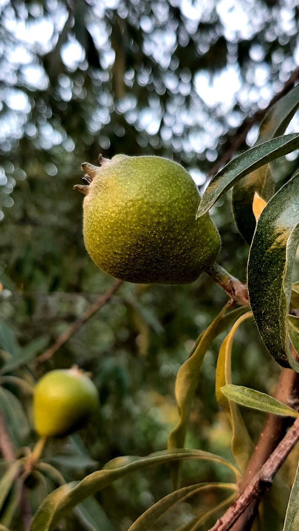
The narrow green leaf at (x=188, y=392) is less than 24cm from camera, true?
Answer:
yes
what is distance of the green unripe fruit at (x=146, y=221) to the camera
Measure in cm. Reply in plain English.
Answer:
14.9cm from the camera.
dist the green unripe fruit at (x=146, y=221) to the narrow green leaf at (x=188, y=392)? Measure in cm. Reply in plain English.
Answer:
Approximately 4.8cm.
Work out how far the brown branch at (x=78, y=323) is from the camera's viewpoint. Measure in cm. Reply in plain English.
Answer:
Its depth is about 35.4cm.
